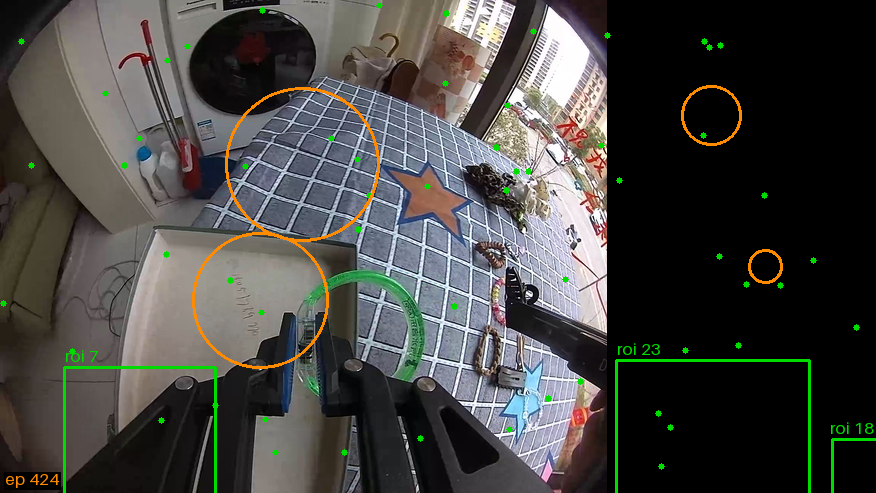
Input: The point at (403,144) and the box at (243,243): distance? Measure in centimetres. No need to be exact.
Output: 32 centimetres.
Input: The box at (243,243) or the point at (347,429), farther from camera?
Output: The box at (243,243).
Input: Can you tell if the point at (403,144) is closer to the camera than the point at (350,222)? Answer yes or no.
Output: No.
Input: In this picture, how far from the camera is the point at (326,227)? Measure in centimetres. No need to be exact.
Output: 26 centimetres.
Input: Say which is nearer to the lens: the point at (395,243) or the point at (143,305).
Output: The point at (143,305).
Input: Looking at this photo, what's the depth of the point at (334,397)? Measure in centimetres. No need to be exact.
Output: 7 centimetres.
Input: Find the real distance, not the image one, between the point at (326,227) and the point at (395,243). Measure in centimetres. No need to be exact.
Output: 8 centimetres.
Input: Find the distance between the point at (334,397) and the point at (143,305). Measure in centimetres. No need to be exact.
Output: 22 centimetres.
